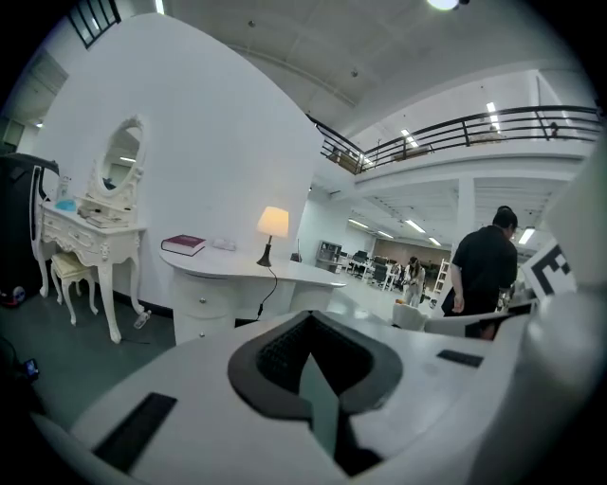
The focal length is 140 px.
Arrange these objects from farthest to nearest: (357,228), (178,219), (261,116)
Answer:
(357,228), (261,116), (178,219)

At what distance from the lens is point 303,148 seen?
4.013ft

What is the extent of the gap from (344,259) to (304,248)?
208.0 centimetres

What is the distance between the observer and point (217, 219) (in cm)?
102.8

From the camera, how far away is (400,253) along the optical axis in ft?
18.036

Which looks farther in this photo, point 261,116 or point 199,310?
point 261,116

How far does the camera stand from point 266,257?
897 millimetres

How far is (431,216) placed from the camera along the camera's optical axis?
349.8 centimetres

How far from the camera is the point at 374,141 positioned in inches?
156.22

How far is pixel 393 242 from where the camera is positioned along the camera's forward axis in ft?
18.920

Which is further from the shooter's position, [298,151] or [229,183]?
[298,151]

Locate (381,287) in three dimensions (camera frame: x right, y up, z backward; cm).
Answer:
(304.6, -181.2, -515.5)

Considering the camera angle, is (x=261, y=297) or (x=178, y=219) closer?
(x=178, y=219)

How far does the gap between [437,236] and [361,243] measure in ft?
10.752

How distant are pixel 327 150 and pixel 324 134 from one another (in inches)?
17.21

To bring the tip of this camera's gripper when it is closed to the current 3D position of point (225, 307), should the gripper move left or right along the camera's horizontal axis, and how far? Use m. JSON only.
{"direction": "left", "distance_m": 0.441}

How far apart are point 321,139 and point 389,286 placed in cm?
578.3

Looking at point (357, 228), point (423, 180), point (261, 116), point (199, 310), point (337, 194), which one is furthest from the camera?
point (357, 228)

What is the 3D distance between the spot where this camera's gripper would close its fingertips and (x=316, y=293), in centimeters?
88.3

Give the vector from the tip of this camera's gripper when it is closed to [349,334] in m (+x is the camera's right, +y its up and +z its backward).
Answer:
(0.016, 0.003, 0.043)

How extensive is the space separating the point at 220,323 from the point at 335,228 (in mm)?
4446

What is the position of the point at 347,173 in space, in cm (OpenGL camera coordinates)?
(104.8, 167.6, -325.1)

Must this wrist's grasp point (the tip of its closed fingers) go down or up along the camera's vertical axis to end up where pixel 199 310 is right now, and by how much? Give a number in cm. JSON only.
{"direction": "down", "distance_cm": 28.5}

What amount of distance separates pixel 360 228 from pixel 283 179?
5.044 meters

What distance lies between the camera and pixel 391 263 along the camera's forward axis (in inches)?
212.96

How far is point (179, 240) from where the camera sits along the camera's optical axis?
0.658 meters

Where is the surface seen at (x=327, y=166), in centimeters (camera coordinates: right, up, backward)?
(51.9, 172.4, -301.7)
